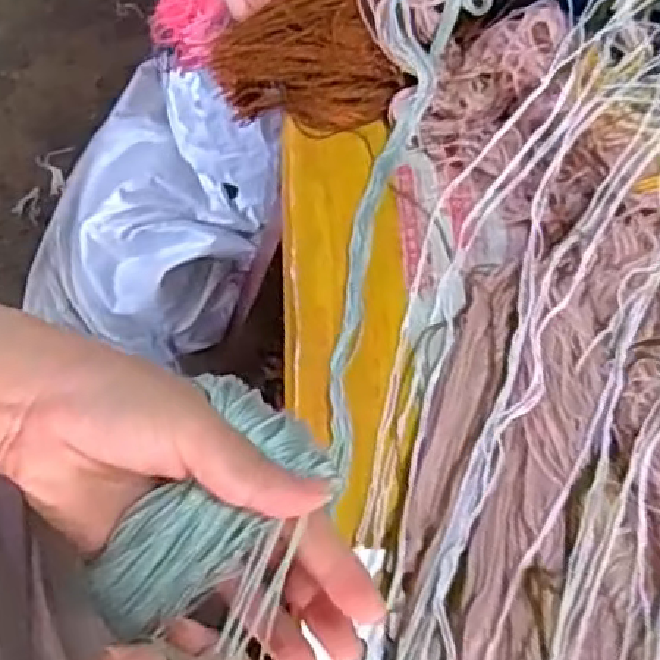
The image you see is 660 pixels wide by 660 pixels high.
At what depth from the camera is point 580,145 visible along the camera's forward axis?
1.670ft

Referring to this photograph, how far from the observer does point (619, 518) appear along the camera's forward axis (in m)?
0.45

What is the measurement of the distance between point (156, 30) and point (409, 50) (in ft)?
0.79

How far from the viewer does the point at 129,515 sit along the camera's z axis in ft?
1.08

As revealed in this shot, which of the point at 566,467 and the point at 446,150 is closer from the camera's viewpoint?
the point at 566,467

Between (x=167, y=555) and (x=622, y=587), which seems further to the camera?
(x=622, y=587)

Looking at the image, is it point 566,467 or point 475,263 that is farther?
point 475,263

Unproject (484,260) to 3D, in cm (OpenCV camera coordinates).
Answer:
(8.6, -4.1, 51.6)

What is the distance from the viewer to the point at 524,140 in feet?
1.72

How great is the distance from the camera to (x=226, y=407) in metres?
0.34

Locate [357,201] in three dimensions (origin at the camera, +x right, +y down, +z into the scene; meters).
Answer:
(0.015, -0.074, 0.502)

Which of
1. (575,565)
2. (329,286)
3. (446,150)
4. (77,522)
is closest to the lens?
(77,522)

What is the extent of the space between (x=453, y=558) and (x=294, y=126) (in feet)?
0.82

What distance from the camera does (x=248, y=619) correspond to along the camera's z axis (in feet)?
1.06

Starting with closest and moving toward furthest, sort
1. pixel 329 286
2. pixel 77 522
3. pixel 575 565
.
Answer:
pixel 77 522 < pixel 575 565 < pixel 329 286

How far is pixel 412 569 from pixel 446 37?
29.7cm

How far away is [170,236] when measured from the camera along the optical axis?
94.0 cm

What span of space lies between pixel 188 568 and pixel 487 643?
0.15m

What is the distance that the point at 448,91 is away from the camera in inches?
20.83

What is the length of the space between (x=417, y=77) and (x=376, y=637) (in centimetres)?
30.4

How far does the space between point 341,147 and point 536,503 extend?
0.22 metres

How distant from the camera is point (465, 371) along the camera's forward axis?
1.567ft

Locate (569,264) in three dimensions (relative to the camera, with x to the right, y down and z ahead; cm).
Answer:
(12.6, -3.6, 49.1)
